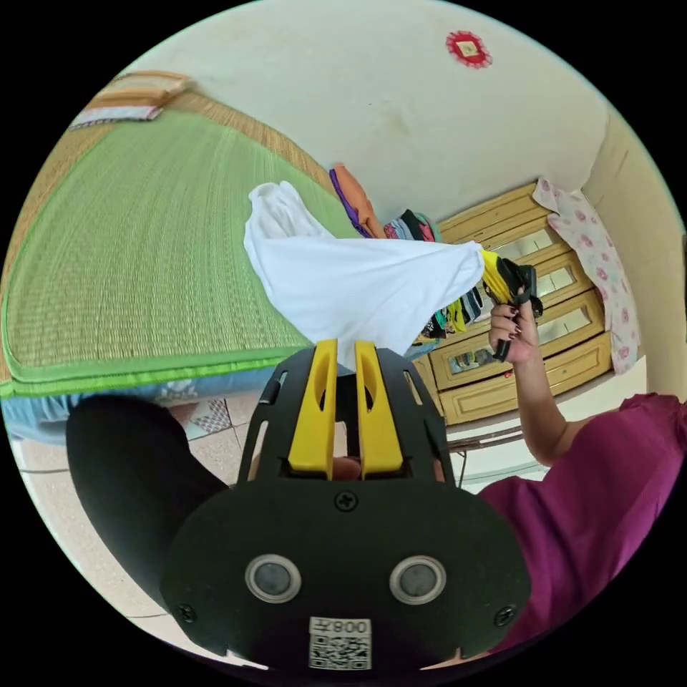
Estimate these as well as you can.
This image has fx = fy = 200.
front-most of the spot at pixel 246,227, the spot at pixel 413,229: the spot at pixel 246,227
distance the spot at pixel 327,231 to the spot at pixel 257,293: 17 inches
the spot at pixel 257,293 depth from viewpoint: 13 inches
